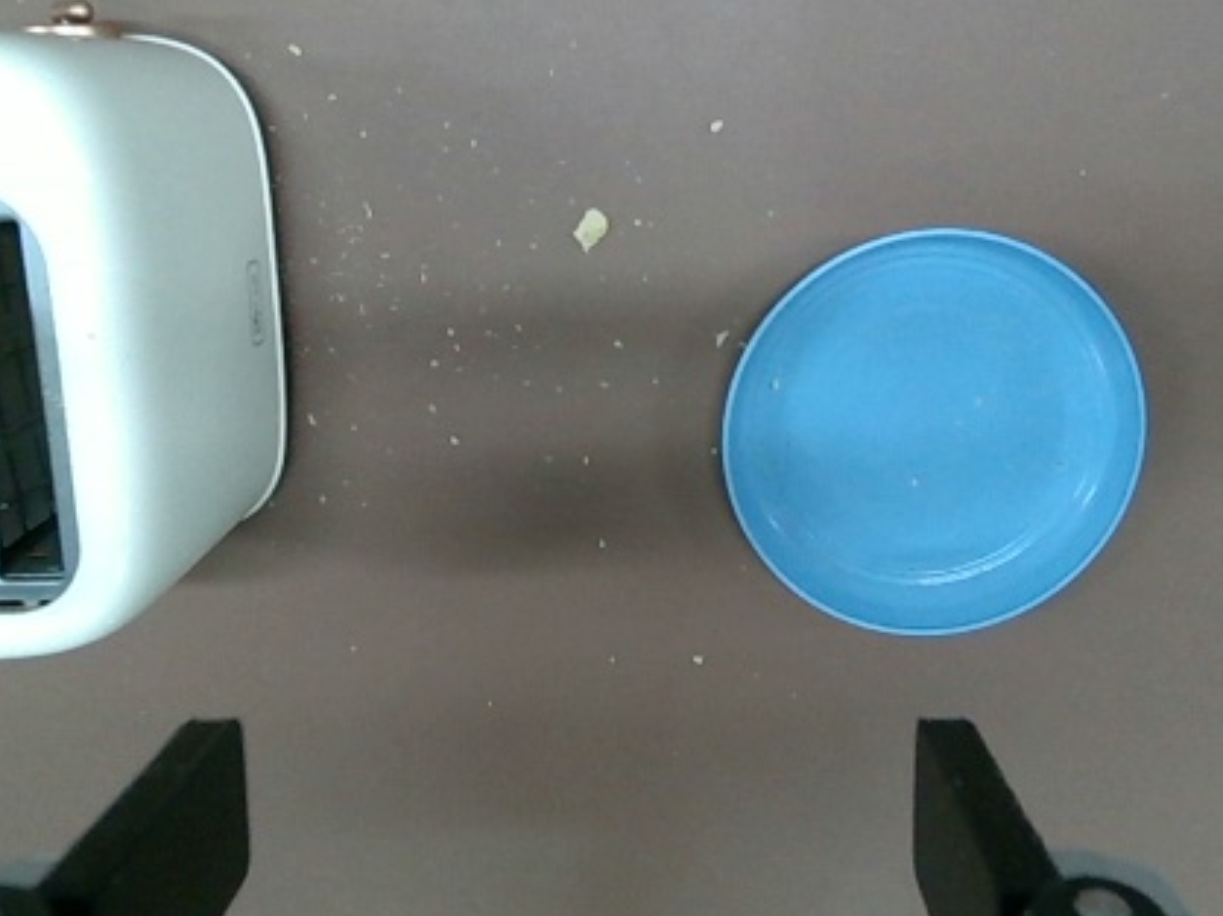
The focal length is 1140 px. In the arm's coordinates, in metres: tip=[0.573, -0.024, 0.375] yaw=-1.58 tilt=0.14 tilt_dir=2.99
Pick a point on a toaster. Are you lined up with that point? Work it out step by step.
Toaster: at (150, 332)
Going straight down, the gripper lands at: (650, 266)
Gap right in the picture ≈ -0.174 m
Gap up in the picture ≈ 0.006 m (as if seen from straight overhead; perspective puts the point's pixel below the landing spot)
Picture right, in the arm's axes = (cos(yaw), sin(yaw)) = (cos(-1.58), sin(-1.58)) = (-0.009, -1.000)
Picture up, in the arm's axes = (-sin(yaw), cos(yaw)) = (1.000, -0.009)
Move = gap right · picture right + gap up · picture up = -0.174 · (-0.009, -1.000) + 0.006 · (1.000, -0.009) = (0.008, 0.174) m
Goal = tip + move = (0.573, -0.024) + (0.008, 0.174) = (0.581, 0.150) m
Length of the move = √(0.008² + 0.174²) = 0.174 m
Lined up (within 0.02 m)? 0.174 ≥ 0.02, so no
